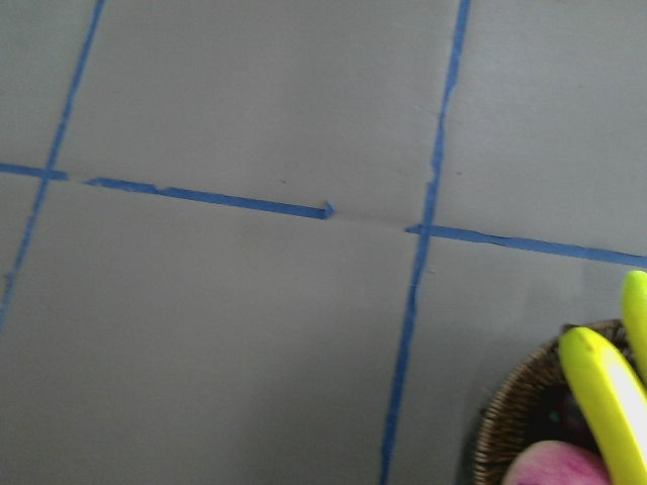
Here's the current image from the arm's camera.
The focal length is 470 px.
**Question:** How far off is point (601, 62) from whoever took this picture? No need to be exact.
**Answer:** 43 centimeters

**Question:** How far off is point (400, 298) from whoever took this picture? No need to be exact.
**Answer:** 42 centimeters

**Question:** How far off is point (121, 64) from whoever took this picture? No need to be exact.
**Answer:** 51 centimeters

**Question:** How far off is point (506, 173) from whoever took this picture? No need to be exact.
**Answer:** 43 centimeters

**Question:** How far off is point (166, 198) from whoever took this picture? No need to be exact.
**Answer:** 47 centimeters

**Question:** How far off is point (628, 79) from whoever took this picture? No need to be exact.
**Answer:** 43 centimeters

**Question:** How far is point (400, 298) to point (628, 79)? No need to be exact.
**Answer:** 29 centimeters

